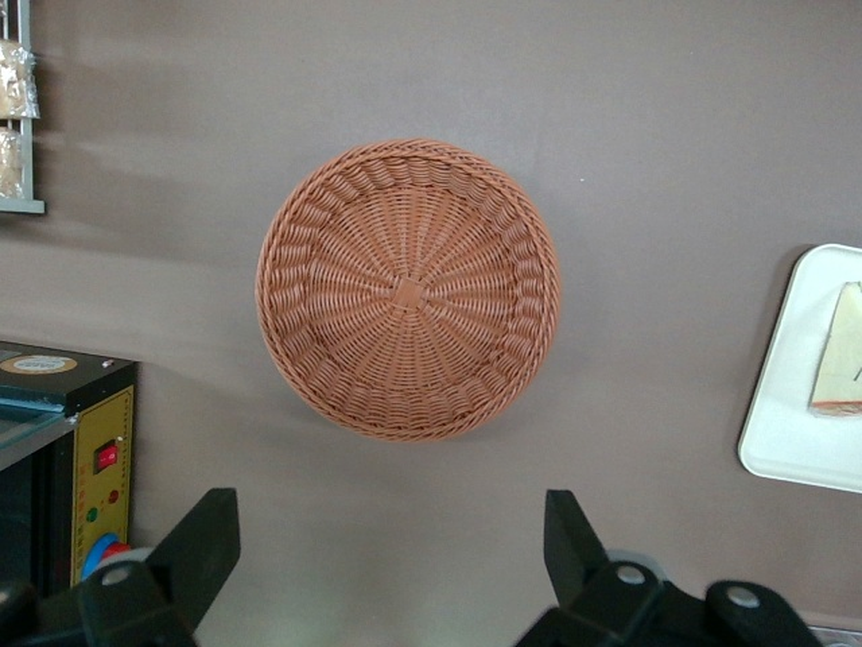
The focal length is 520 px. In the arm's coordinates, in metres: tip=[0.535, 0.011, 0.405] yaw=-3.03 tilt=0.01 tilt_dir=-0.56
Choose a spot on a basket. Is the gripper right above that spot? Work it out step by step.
Basket: pixel (408, 290)
Spot straight below the gripper: (422, 320)
Error right in the picture ≈ -0.015 m
Error up in the picture ≈ 0.032 m
Picture right, in the arm's axes = (cos(yaw), sin(yaw)) = (cos(-3.03), sin(-3.03)) = (-0.994, -0.111)
Picture up, in the arm's axes = (-sin(yaw), cos(yaw)) = (0.111, -0.994)
Move = error right × picture right + error up × picture up = -0.015 × (-0.994, -0.111) + 0.032 × (0.111, -0.994) = (0.018, -0.030) m
Goal = tip + move = (0.535, 0.011) + (0.018, -0.030) = (0.553, -0.019) m
Length of the move = √(0.018² + (-0.030)²) = 0.035 m
Lined up (within 0.02 m)? 0.035 ≥ 0.02, so no
